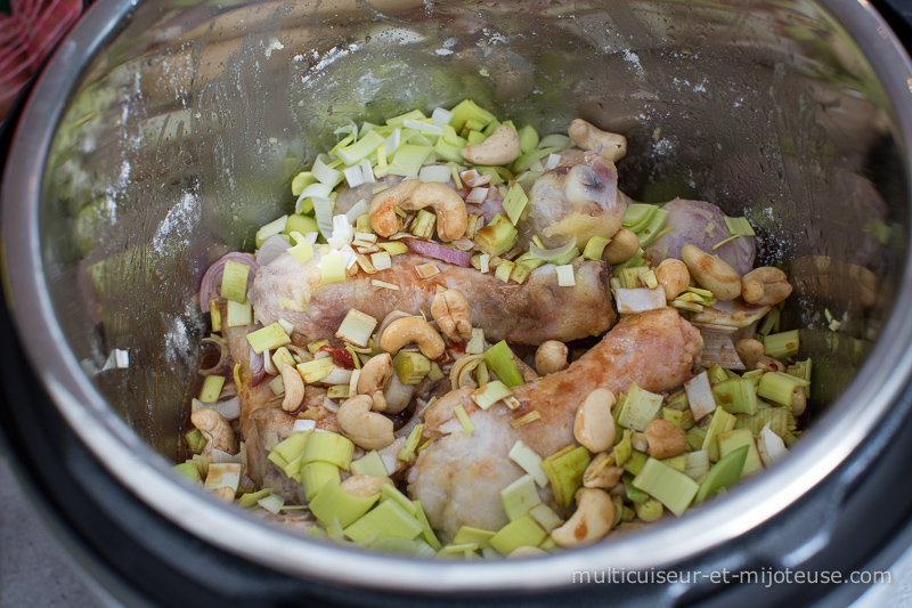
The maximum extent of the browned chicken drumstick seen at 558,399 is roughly 103 mm.
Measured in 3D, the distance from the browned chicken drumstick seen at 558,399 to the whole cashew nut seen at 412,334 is 56 mm.
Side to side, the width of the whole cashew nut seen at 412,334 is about 13 mm.
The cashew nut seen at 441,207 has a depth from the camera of 295 mm.
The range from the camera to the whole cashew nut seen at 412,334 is 279 mm.
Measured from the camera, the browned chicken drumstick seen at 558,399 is 258 mm away.
